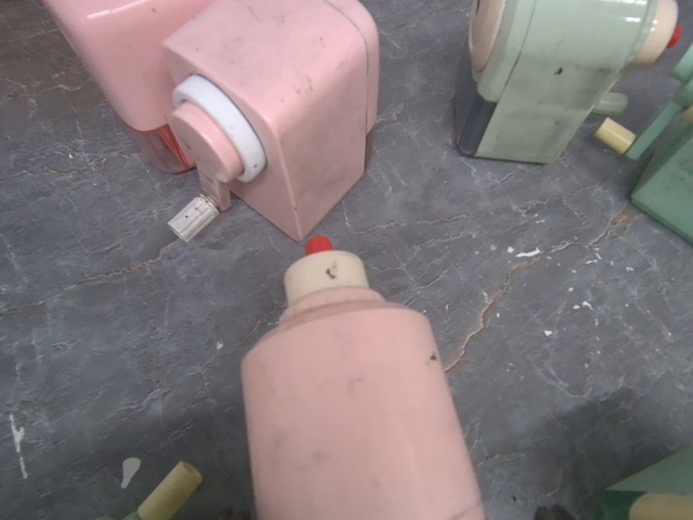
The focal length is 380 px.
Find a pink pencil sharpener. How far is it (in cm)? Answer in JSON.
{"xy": [355, 463], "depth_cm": 8.0}
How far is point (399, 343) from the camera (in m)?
0.092
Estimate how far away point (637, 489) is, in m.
0.144
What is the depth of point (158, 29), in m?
0.138
